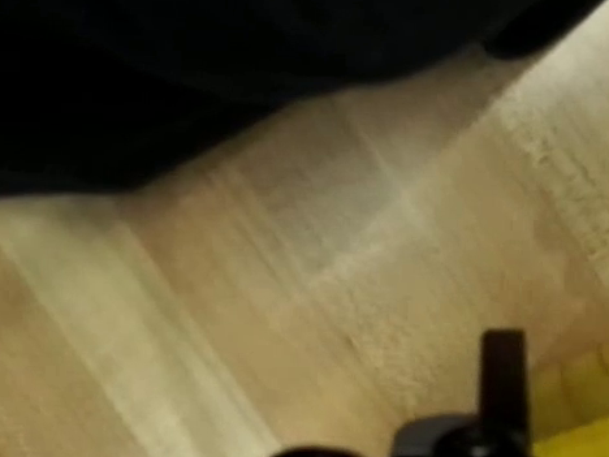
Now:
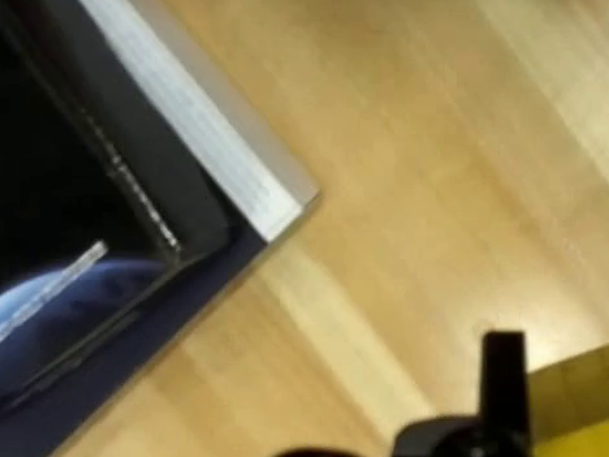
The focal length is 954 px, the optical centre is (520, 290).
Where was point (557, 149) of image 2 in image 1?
[105, 441]
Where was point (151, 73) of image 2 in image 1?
out of view
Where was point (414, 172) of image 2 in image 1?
out of view
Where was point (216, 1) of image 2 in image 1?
out of view
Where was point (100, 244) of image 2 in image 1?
out of view
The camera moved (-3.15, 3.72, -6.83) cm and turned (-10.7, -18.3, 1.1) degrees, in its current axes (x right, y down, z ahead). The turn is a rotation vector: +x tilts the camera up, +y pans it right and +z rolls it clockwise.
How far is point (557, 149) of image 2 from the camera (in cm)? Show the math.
In image 1: (105, 441)
Lens distortion: small
Corrected for the turn = (105, 441) rotated by (10.7, 18.3, -1.1) degrees = (437, 260)
Shift in x = 437 − 557 = -120 px
Pixels from centre = 437 − 520 = -83 px
Depth = (focal length × move right − pixels from centre × move ahead) / shift = (954 × (-3.15) − (-83) × (-6.83)) / (-120) = (-3005.1 − 566.89) / (-120) = -3571.99 / (-120) = 29.8 cm
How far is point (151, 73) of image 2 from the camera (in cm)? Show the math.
In image 1: out of view, so can't triangulate
Estimated depth ≈ 31.8 cm
